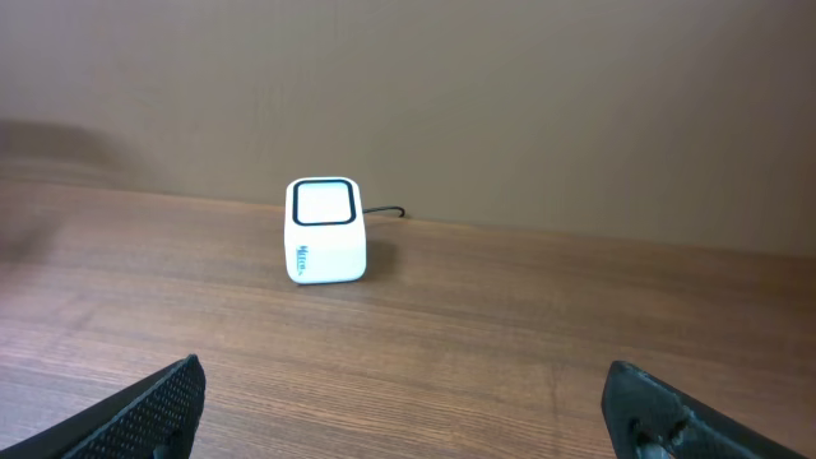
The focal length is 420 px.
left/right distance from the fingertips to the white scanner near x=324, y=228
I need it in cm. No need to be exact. left 9
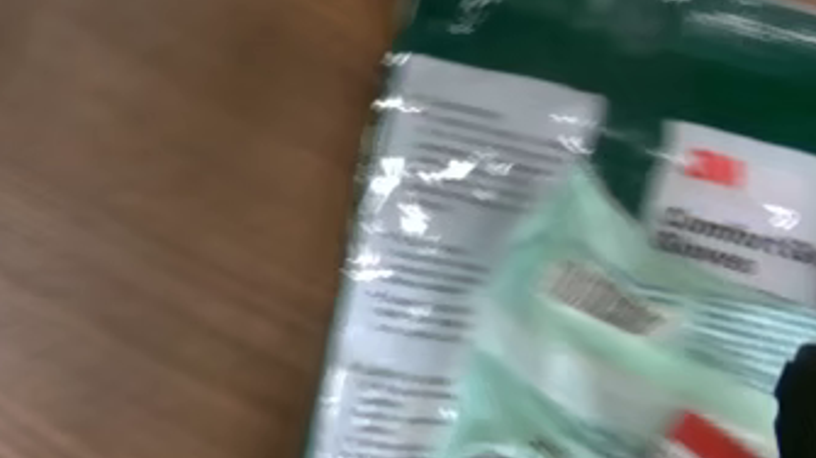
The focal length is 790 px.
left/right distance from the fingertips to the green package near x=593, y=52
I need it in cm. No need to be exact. right 6
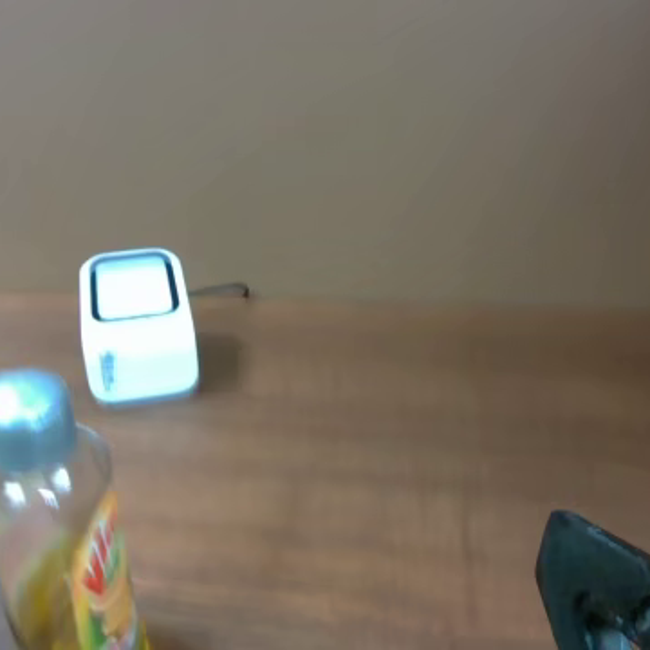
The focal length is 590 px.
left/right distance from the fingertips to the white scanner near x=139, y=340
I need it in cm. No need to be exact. left 9
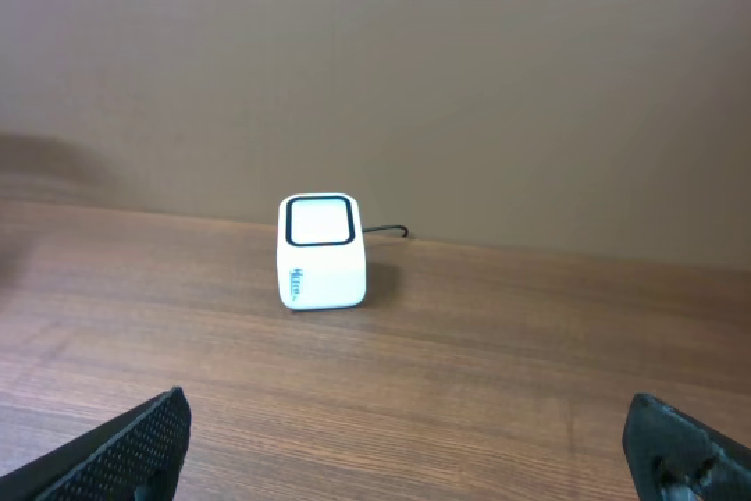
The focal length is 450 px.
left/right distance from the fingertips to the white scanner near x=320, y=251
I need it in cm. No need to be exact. left 9
